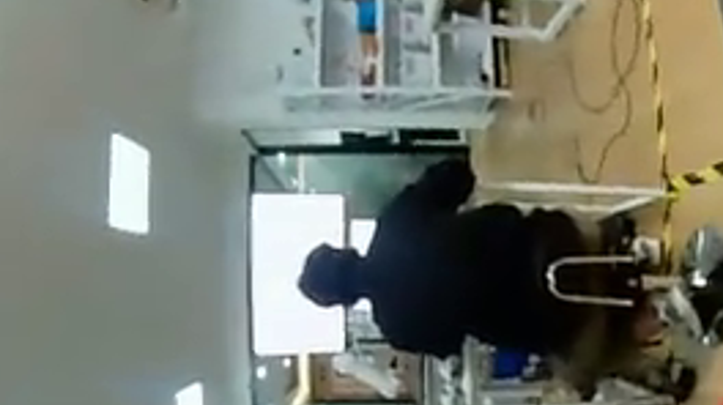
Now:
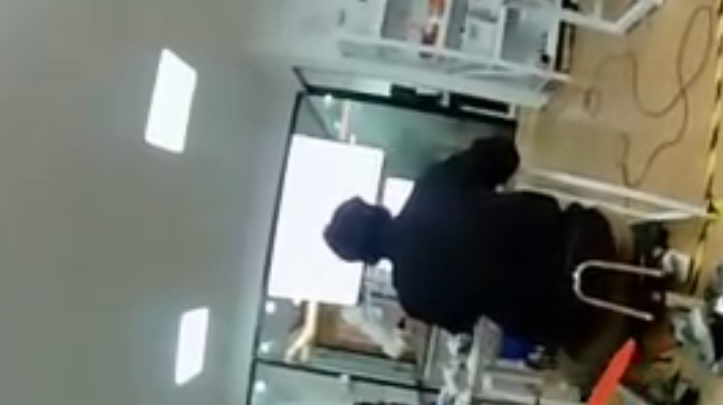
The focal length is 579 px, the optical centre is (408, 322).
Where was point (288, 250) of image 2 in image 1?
[267, 308]
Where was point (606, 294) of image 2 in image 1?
[583, 289]
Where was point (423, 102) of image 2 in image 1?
[374, 144]
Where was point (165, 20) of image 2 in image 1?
[110, 104]
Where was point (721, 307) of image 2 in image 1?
[699, 280]
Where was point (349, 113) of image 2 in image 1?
[304, 167]
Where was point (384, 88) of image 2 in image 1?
[334, 137]
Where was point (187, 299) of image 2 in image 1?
[177, 376]
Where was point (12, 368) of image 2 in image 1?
out of view
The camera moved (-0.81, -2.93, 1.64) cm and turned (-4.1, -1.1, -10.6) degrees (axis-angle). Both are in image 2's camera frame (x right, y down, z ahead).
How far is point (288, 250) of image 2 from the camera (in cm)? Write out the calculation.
Same point in image 1: (267, 308)
Lens distortion: small
Without the rotation = (267, 308) rotated by (4.1, 1.1, 10.6) degrees = (287, 242)
Parallax in y = 242 − 250 = -8 px, too small to triangulate
Estimated depth ≈ 208.9 cm
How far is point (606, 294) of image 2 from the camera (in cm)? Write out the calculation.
Same point in image 1: (583, 289)
Lens distortion: too large to triangulate
Estimated depth ≈ 136.5 cm
